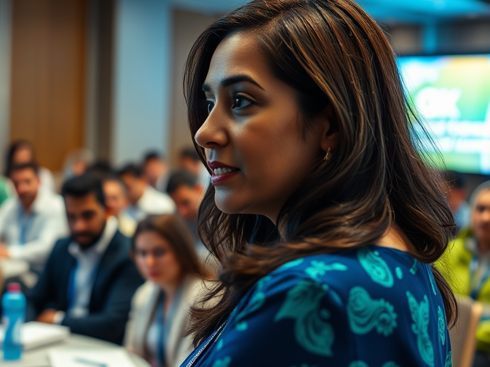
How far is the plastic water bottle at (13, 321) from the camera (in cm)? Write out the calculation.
Edge pixels: (13, 282), (13, 360)
Actual size ≈ 28.1 cm
Size in pixels = 360 - 282 = 78 px
Focal length ≈ 690 px
Depth = focal length × actual size / size in pixels = 690 × 28.1 / 78 = 248.6 cm
